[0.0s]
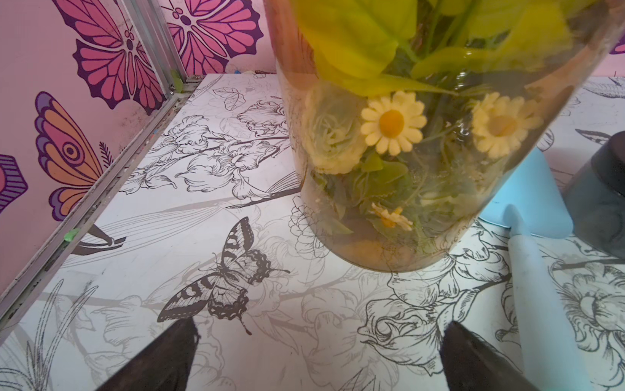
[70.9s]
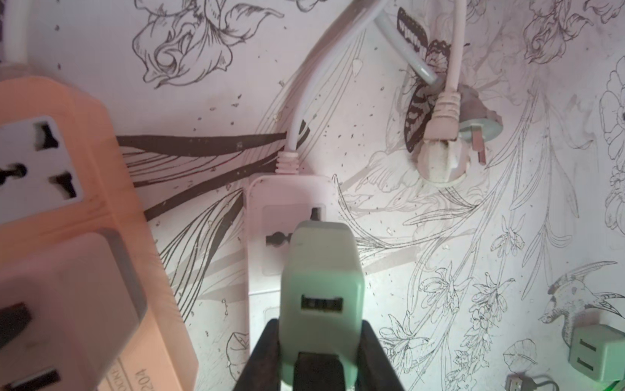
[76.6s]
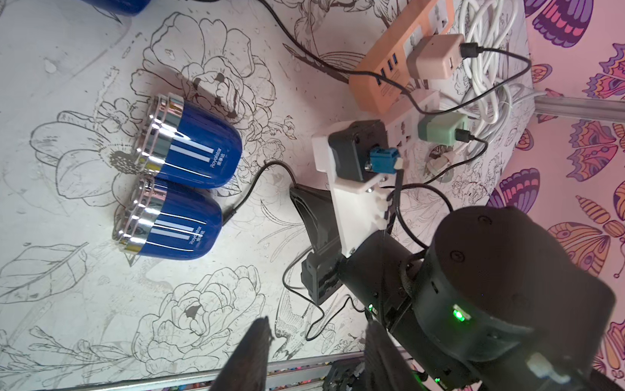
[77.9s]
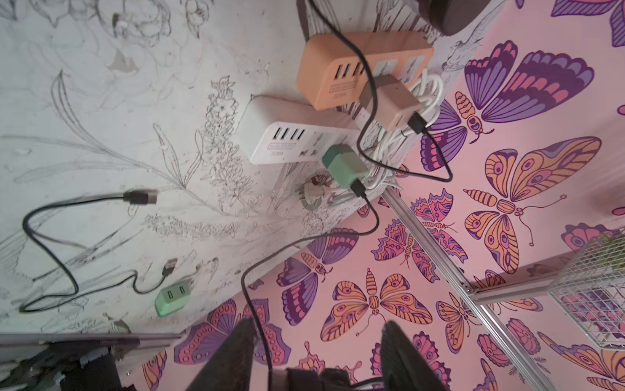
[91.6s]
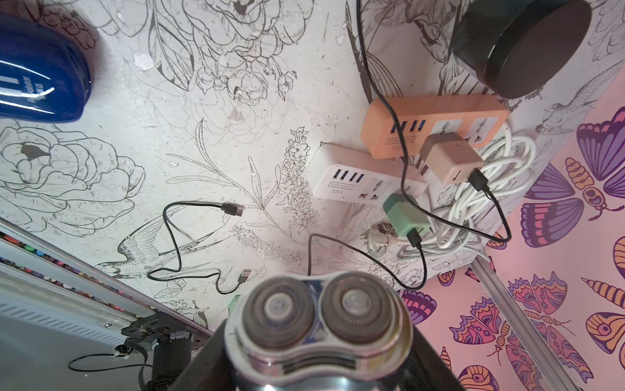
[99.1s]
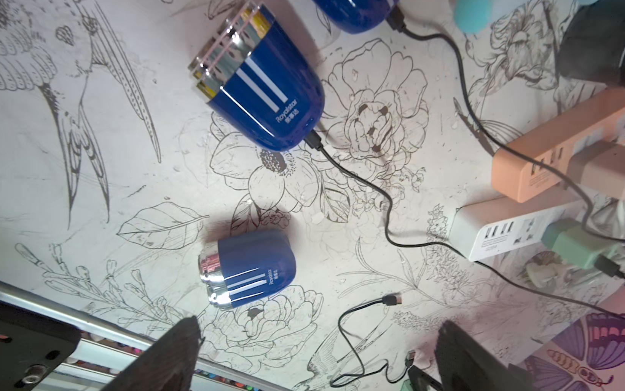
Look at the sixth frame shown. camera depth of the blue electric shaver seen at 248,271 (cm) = 18.9
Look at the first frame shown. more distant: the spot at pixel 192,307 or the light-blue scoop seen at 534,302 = spot at pixel 192,307
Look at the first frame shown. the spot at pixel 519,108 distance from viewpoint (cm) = 9.3
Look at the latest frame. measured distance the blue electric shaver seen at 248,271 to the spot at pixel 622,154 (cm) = 34.1
